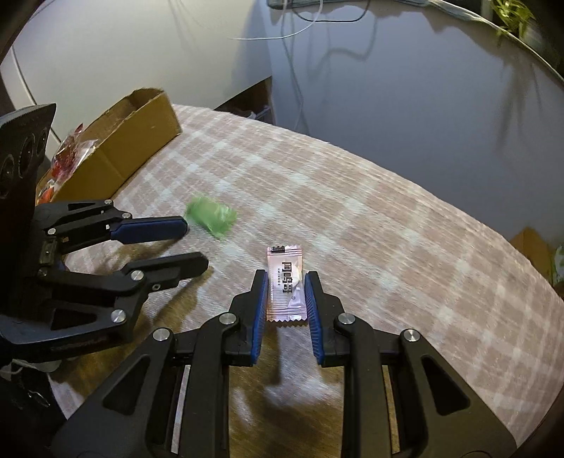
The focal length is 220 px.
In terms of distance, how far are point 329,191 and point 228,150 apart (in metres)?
0.111

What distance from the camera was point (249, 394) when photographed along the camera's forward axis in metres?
0.095

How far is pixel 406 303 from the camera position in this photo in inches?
4.35

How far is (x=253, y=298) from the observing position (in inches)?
3.69

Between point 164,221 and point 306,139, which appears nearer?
point 164,221

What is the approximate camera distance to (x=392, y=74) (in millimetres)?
387

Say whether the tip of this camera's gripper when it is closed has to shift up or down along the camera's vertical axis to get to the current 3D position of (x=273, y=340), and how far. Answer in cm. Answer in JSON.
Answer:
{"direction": "down", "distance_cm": 3.1}

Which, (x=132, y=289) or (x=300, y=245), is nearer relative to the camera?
(x=132, y=289)

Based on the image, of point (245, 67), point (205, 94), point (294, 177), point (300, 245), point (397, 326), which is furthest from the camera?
point (245, 67)

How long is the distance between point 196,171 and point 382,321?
198mm

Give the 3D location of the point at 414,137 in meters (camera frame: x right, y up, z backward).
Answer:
(0.352, 0.230, -0.478)

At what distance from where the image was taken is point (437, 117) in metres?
0.386

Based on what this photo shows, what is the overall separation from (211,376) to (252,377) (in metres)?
0.067

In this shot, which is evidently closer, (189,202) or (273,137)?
(189,202)

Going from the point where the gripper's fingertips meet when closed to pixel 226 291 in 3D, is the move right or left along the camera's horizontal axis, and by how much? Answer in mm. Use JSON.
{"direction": "left", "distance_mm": 38}

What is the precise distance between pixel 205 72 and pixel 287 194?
1.646ft

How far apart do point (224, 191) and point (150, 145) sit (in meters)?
0.136

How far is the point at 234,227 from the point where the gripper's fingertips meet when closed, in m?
0.056

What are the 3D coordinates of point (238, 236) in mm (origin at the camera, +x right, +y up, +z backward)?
(-32, -10, -151)

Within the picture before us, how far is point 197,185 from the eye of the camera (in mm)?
185

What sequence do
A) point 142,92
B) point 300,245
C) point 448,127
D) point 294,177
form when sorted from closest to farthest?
point 300,245
point 294,177
point 142,92
point 448,127

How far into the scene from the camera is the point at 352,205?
0.501 feet

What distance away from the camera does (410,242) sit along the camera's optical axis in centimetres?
13.0

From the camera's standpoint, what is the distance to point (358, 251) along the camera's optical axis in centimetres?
13.4

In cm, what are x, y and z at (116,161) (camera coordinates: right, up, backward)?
(-18.7, 6.9, -18.5)

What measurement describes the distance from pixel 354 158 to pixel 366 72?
0.438 metres

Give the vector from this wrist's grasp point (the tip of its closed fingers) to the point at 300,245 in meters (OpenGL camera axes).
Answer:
(0.010, 0.022, -0.012)
